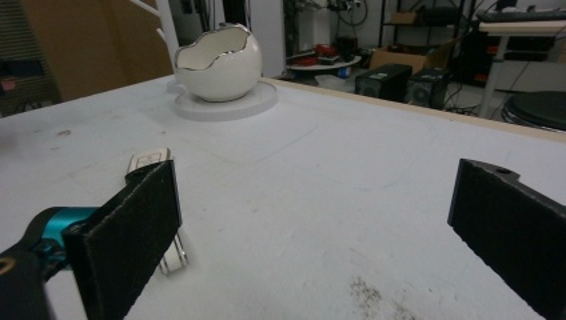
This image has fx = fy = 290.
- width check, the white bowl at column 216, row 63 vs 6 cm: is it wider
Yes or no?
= Yes.
